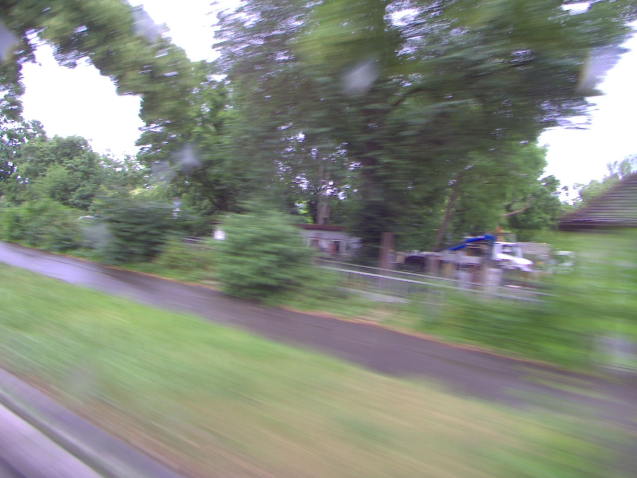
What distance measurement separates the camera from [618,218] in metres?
11.7

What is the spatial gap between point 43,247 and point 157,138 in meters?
10.8

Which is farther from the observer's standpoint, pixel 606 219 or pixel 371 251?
pixel 371 251

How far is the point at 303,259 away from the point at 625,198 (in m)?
10.6

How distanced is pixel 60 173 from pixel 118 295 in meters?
39.1

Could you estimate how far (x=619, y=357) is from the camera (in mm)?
2184

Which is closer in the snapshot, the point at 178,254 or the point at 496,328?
the point at 496,328

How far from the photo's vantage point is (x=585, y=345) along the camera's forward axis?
575cm

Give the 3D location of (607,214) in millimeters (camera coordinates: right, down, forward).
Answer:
(8555, -672, 11986)

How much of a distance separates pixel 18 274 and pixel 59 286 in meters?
1.37

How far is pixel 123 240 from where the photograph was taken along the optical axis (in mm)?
10582

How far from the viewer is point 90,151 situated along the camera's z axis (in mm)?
36918

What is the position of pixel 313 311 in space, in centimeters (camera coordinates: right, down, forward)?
(-10, 135, 752)

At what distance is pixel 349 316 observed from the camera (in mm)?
7343

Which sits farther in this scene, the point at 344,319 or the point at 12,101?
the point at 12,101

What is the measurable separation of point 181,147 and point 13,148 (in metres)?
43.2

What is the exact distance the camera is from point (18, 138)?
2081 inches

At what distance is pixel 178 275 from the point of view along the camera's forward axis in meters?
9.71

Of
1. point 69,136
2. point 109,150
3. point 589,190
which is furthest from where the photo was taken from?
point 589,190

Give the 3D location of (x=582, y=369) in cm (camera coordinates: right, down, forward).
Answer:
(369, 177, 559)

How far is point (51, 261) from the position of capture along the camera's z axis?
10423mm

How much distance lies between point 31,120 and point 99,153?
19188 mm

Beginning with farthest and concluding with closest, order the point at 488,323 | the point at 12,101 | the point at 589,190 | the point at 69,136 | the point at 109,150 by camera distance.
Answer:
the point at 589,190
the point at 109,150
the point at 69,136
the point at 12,101
the point at 488,323
